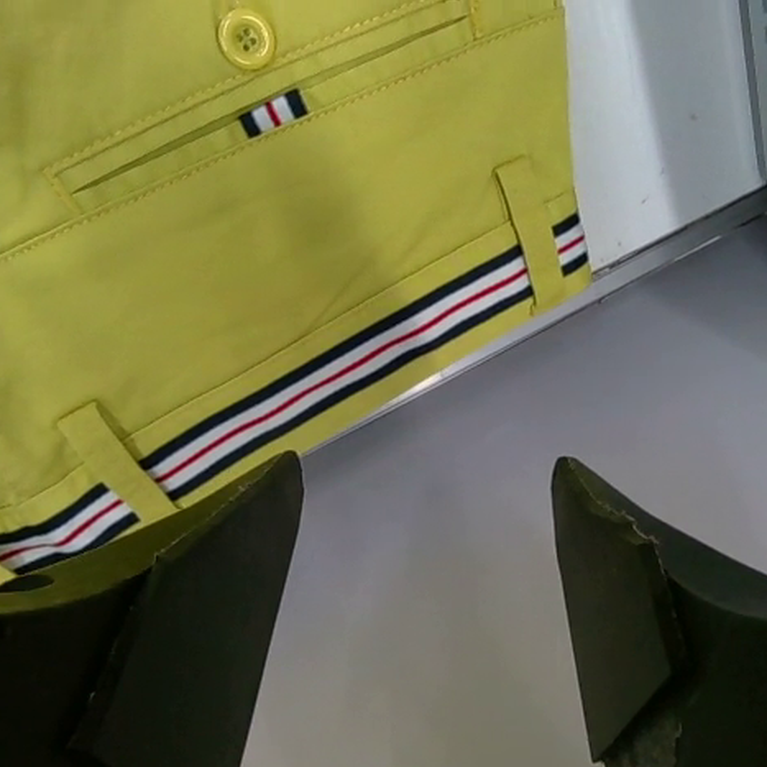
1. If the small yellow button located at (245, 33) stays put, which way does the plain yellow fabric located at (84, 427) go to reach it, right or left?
right
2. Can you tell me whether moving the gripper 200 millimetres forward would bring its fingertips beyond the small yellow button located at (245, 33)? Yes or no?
Yes
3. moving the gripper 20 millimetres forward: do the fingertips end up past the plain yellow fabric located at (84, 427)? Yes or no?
No
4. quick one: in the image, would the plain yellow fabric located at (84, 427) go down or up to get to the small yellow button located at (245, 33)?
up
